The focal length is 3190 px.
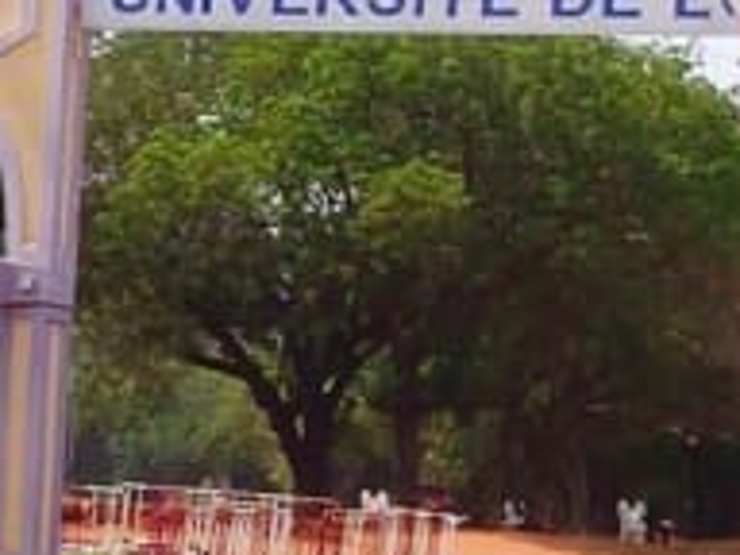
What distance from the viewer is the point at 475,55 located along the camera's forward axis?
2201 inches

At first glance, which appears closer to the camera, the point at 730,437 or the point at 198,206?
the point at 198,206

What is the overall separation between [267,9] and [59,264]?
9.92ft

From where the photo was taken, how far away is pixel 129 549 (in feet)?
150

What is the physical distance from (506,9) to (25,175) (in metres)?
4.79

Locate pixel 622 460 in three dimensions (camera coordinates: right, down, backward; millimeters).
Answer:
(6140, 4461, -78091)

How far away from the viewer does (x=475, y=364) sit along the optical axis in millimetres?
62060

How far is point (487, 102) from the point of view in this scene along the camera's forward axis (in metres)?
56.2

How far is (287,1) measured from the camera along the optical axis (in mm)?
28818

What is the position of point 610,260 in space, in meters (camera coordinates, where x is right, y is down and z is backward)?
(4.29, -0.31, -57.25)

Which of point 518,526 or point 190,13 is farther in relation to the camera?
point 518,526

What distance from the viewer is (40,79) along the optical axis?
96.7ft

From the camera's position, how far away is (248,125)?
2218 inches

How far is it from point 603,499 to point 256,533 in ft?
128

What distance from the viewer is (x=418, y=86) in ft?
183

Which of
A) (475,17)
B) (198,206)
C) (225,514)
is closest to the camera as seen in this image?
(475,17)

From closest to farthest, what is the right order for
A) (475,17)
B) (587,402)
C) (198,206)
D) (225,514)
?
1. (475,17)
2. (225,514)
3. (198,206)
4. (587,402)

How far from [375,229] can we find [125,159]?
606 cm

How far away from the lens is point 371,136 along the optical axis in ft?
183

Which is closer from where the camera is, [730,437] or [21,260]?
[21,260]

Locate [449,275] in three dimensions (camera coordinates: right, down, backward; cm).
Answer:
(140, -3, -5669)

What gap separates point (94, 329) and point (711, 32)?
32.1m

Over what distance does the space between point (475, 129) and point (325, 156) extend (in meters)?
3.22
